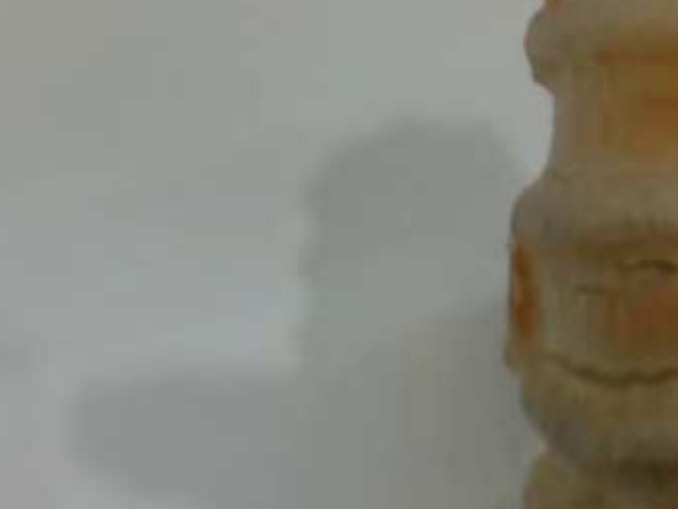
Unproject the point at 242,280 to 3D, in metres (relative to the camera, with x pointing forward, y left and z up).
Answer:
(0.329, 0.026, -0.007)

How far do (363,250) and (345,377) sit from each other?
3.5cm

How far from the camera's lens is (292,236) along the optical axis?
333mm

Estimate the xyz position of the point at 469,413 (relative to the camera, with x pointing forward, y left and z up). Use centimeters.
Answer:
(32.6, -3.5, -4.3)

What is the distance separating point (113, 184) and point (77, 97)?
2.6 cm

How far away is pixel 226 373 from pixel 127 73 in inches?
3.39

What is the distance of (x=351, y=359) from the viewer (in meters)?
0.327

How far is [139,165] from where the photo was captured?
1.096 feet

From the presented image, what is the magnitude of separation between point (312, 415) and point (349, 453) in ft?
0.046

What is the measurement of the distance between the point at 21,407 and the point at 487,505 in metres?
0.124

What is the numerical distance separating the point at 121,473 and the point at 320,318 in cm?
6.5

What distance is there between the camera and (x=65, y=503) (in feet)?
1.034

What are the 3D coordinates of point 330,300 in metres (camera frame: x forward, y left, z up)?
(0.330, 0.002, -0.012)

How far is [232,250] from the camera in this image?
13.03 inches

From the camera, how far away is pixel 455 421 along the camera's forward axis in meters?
0.326

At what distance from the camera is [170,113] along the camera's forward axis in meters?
0.337

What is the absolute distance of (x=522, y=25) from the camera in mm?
348

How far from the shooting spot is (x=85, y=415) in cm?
32.0
